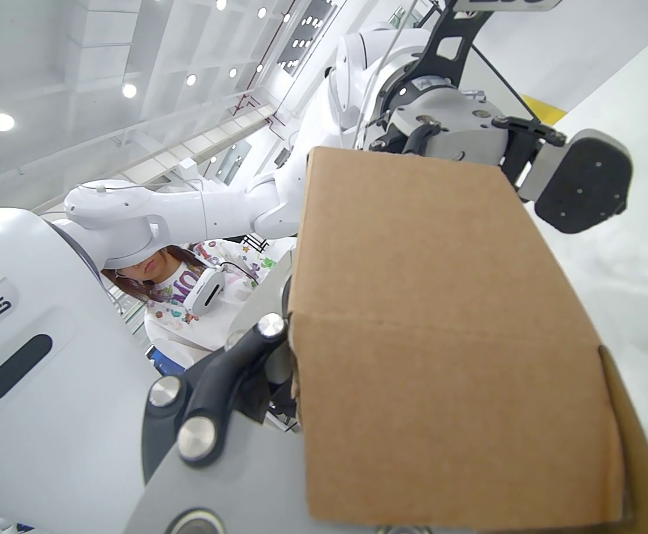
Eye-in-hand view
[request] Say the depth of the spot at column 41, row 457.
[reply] 25.7 cm
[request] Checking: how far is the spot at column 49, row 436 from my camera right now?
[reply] 26.3 cm
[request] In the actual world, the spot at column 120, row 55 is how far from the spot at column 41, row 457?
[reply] 550.8 cm
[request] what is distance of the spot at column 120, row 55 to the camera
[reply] 363.6 cm
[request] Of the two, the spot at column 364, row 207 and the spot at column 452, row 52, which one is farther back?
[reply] the spot at column 452, row 52
